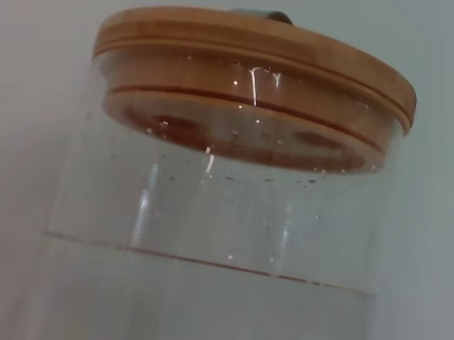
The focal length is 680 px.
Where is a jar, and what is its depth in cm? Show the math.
Location: (243, 185)
Edges: (60, 185), (373, 249)
Apparent span = √((373 − 60)² + (249 − 185)²) = 319 px
Actual span ≈ 18.2 cm
Depth = focal length × actual span ÷ apparent span = 680 × 18.2 ÷ 319 = 38.8 cm
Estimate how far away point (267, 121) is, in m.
0.267
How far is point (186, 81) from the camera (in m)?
0.255
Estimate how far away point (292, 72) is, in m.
0.253
